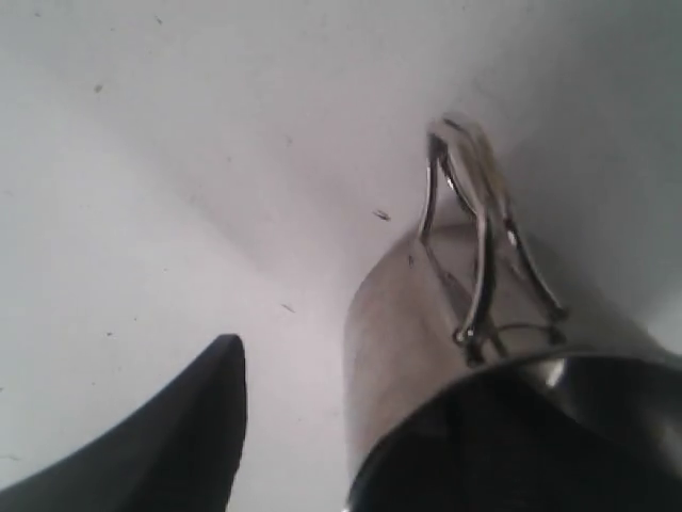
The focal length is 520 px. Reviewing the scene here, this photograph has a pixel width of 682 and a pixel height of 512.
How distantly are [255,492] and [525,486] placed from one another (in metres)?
0.132

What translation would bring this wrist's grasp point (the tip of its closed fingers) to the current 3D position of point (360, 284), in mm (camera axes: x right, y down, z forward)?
(5, -16, 45)

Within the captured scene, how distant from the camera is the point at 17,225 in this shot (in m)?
0.152

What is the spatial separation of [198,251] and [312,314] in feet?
0.132

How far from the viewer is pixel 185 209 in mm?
155

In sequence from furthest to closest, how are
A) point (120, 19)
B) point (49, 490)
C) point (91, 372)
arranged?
point (91, 372)
point (120, 19)
point (49, 490)

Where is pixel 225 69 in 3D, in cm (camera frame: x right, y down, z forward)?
(-3.1, -4.5, 14.6)

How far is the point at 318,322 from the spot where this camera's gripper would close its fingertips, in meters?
0.048

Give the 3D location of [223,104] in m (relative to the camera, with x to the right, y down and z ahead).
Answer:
(-0.033, -0.036, 0.148)

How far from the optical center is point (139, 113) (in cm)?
14.7

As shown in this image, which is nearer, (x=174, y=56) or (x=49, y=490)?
(x=49, y=490)

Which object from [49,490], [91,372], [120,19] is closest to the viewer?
[49,490]

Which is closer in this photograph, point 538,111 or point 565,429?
point 565,429

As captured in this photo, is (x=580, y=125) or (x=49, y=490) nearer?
(x=49, y=490)

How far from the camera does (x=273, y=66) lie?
146 mm

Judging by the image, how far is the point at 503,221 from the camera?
15.9 centimetres

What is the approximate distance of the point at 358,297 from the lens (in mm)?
164

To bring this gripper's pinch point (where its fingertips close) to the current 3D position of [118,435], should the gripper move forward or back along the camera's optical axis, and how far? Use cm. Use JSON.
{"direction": "back", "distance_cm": 4.3}

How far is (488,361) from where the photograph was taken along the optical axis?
0.101m

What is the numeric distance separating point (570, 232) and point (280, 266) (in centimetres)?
9.0

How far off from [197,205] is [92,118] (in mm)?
36

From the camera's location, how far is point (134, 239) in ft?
0.511

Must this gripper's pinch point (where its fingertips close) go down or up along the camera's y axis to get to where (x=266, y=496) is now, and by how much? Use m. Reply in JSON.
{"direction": "down", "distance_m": 0.059}

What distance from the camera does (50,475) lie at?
0.066 m

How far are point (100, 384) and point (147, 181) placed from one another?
67 millimetres

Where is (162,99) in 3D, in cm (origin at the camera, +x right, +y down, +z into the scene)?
(-4.9, -3.7, 14.7)
